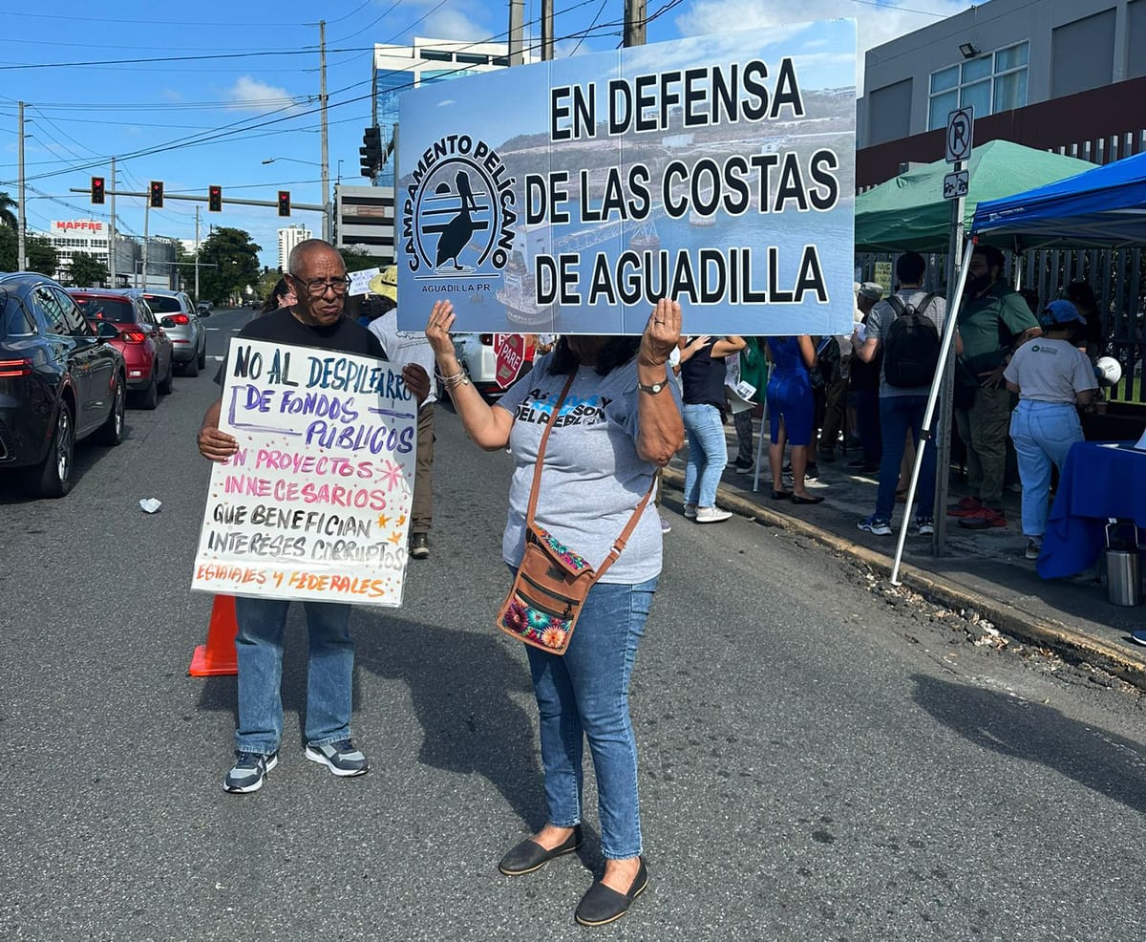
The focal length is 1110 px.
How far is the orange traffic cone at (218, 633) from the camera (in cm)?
494.1
